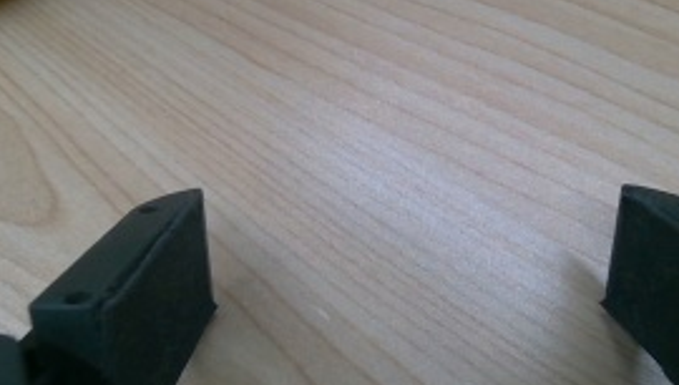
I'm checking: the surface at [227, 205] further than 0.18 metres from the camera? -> No
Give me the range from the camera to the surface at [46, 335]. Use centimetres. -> The surface at [46, 335] sits about 6.1 centimetres away.
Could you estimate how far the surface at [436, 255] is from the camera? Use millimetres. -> About 109 millimetres.
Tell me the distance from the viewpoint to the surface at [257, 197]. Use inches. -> The surface at [257, 197] sits about 4.6 inches away.
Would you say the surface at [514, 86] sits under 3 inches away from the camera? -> No
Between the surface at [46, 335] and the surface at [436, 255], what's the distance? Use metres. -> Roughly 0.071 metres.
